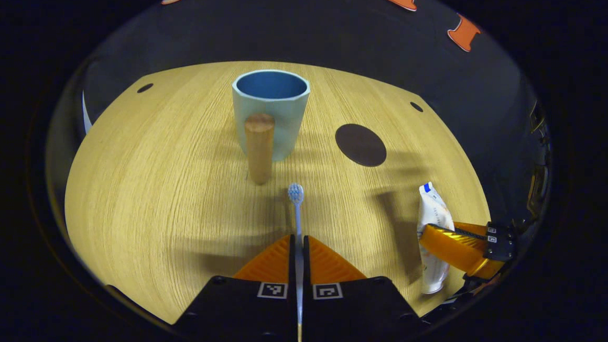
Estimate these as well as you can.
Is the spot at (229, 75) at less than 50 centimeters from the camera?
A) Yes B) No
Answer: A
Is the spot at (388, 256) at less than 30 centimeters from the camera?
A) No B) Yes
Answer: B
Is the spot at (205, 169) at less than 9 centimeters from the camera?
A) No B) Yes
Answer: A
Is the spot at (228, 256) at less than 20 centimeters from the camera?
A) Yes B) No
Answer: A
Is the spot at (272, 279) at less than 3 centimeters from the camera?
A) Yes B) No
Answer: B
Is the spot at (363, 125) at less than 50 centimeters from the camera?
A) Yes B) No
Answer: A
